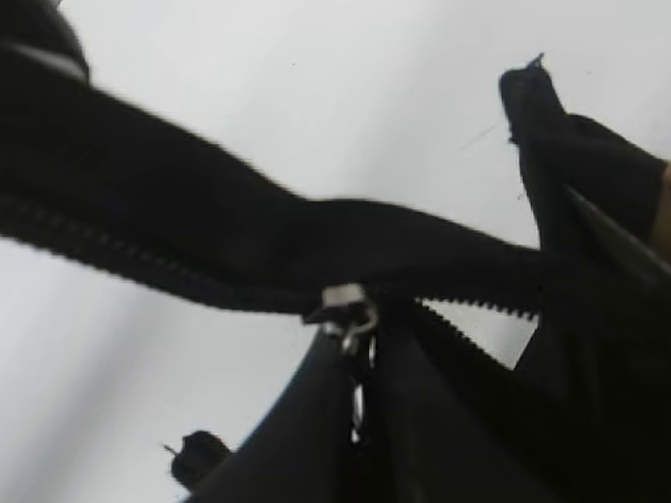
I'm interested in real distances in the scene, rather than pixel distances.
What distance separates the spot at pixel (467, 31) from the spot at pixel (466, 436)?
approx. 30.8 cm
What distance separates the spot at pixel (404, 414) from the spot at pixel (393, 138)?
approx. 27.5 cm
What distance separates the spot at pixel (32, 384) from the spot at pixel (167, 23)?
approx. 26.2 cm
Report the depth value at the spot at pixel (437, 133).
approx. 33.6 cm
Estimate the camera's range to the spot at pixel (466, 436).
approx. 8.1 cm
